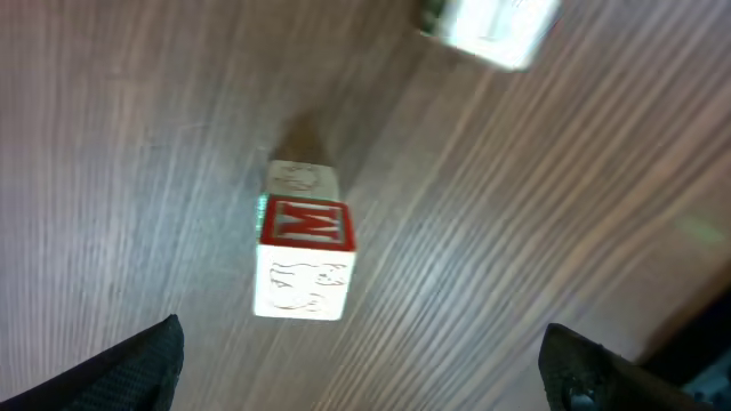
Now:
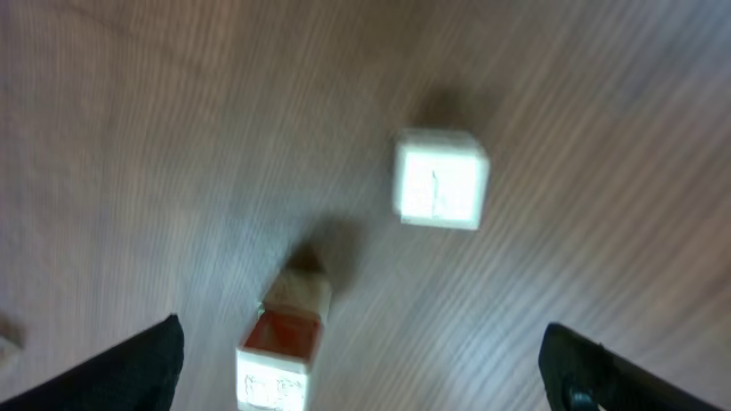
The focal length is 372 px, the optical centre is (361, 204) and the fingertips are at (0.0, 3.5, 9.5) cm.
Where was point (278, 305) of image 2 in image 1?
[284, 195]
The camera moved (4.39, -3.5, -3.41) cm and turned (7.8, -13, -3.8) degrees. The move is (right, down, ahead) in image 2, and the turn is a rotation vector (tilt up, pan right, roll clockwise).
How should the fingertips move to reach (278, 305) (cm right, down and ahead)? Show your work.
In image 1: (284, 195)
Lens distortion: small
Without the rotation = (284, 195) rotated by (-7.8, 13, 3.8) degrees = (368, 243)
Disparity in x = 368 − 278 = 90 px
Pixels from centre = 368 − 361 = 7 px
Depth = (focal length × move right − pixels from centre × move ahead) / disparity = (372 × 4.39 − 7 × (-3.41)) / 90 = (1633.08 − (-23.87)) / 90 = 1656.95 / 90 = 18.4 cm
Right of the camera = (x − centre x) × depth / focal length = (278 − 361) × 18.4 / 372 = -4.1 cm
Down from the camera = (y − centre y) × depth / focal length = (305 − 204) × 18.4 / 372 = 5.0 cm
Offset = (right, down, depth) − fingertips = (-4.1, 5.0, 18.4) − (0.0, 3.5, 9.5) = (-4.1, 1.5, 8.9) cm
Is that point where the fingertips would close? no
